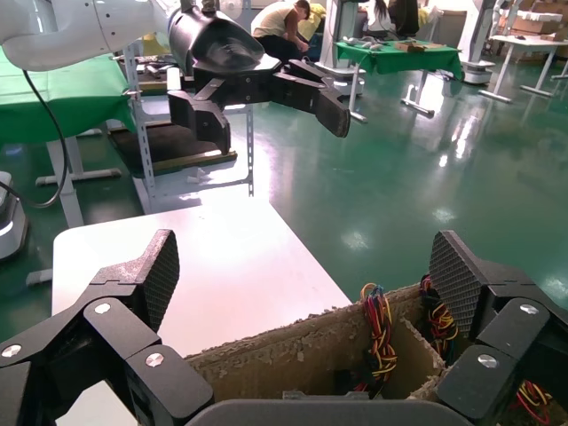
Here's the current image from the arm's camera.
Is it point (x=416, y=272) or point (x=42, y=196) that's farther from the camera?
point (x=42, y=196)
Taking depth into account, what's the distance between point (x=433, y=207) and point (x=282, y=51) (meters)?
2.85
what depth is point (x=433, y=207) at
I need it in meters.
2.54
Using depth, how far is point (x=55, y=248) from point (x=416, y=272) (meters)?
1.64
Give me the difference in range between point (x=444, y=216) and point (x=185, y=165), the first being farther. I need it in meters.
0.62
